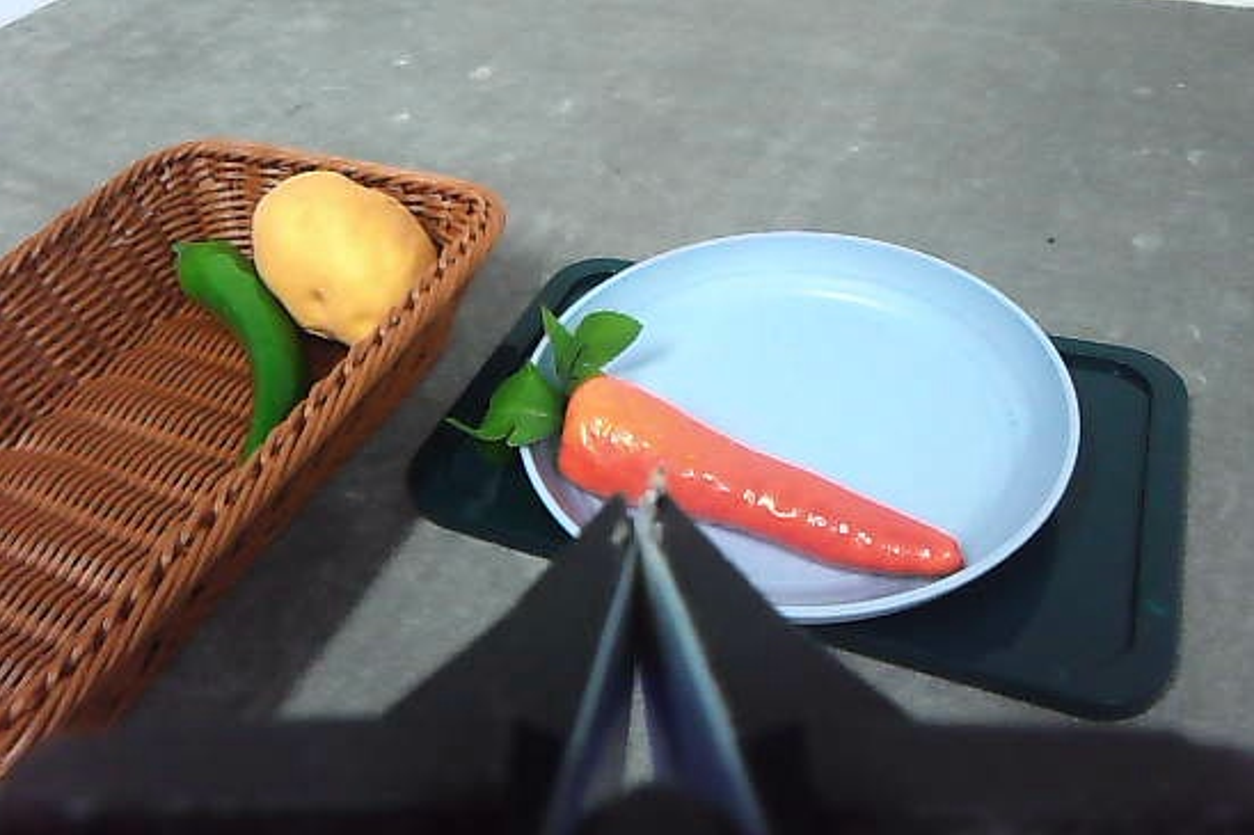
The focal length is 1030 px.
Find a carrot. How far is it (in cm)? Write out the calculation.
Pixel: (628, 433)
Edge pixels: (565, 415), (898, 573)
Size in the image = √((898 - 565)² + (573 - 415)²) = 369 px
True size ≈ 11.9 cm
Distance = focal length × true size / size in the image = 1030 × 11.9 / 369 = 33.2 cm
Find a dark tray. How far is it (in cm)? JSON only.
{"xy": [1069, 627], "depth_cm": 31.5}
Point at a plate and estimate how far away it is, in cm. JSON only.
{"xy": [861, 360], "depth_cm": 40.9}
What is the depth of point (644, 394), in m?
0.356
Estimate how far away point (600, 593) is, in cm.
10.0
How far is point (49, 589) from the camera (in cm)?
35.9
